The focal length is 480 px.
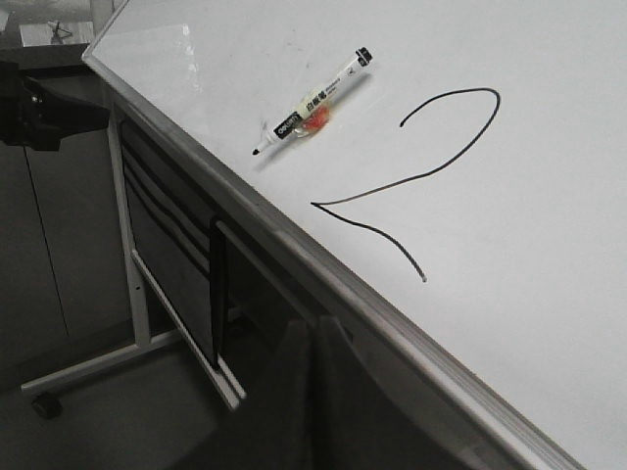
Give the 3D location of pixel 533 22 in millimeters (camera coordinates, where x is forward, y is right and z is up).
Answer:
(355, 159, 149)

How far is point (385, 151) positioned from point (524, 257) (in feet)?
0.467

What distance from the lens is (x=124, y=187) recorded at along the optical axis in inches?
40.55

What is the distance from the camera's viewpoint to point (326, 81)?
1.389 ft

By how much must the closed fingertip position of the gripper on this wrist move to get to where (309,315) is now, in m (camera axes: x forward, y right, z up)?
(0.332, -0.008, -0.054)

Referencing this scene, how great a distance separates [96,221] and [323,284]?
0.921 metres

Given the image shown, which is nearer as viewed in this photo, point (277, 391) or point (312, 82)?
point (277, 391)

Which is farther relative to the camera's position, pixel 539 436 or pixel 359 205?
pixel 359 205

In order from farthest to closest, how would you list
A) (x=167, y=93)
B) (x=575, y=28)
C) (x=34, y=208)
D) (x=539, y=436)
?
1. (x=34, y=208)
2. (x=167, y=93)
3. (x=575, y=28)
4. (x=539, y=436)

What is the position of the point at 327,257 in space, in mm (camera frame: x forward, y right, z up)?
(375, 8, -25)

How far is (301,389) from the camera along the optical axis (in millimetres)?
81

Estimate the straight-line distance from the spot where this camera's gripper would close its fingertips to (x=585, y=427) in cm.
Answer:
19.3

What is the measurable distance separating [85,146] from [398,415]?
3.592 feet

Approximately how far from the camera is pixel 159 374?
1.347 m

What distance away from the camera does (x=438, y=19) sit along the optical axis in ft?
1.346

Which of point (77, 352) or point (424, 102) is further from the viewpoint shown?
point (77, 352)

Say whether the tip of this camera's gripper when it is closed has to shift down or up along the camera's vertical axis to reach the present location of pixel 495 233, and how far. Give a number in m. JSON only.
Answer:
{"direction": "up", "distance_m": 0.026}

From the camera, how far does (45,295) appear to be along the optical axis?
1160 mm

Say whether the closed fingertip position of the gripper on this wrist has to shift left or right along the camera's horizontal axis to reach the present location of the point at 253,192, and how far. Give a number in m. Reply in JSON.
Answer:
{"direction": "left", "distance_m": 0.062}

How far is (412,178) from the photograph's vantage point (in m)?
0.360

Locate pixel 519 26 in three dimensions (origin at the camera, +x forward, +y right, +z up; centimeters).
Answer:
(36.0, 15.0, 14.7)

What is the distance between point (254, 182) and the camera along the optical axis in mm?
463

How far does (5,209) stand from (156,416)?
61.9cm

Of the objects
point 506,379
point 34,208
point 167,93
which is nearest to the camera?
point 506,379

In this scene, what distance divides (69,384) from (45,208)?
0.531m

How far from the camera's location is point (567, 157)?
0.985ft

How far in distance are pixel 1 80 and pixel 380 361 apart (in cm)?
37.1
